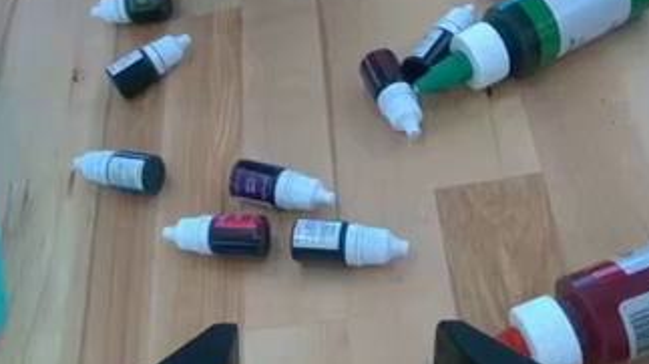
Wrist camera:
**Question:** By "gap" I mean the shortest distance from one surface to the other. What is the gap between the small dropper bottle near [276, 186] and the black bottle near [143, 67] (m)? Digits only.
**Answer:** 0.090

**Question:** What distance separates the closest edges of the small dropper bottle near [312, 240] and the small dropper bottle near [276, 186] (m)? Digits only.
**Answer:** 0.013

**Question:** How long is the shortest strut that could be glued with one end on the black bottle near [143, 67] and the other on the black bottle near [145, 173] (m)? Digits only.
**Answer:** 0.044

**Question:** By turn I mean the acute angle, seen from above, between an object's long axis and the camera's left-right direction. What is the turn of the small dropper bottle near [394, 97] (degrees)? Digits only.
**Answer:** 71

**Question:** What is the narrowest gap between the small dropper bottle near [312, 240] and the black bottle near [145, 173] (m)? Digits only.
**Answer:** 0.080

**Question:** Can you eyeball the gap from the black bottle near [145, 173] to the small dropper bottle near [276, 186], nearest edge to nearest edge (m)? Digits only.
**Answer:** 0.039

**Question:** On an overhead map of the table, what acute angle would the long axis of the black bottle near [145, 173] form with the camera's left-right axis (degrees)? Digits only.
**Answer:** 10

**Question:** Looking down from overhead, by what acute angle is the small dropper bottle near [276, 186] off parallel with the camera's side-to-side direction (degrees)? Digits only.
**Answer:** 18

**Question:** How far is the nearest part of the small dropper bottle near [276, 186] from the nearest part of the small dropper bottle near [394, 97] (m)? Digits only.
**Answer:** 0.045

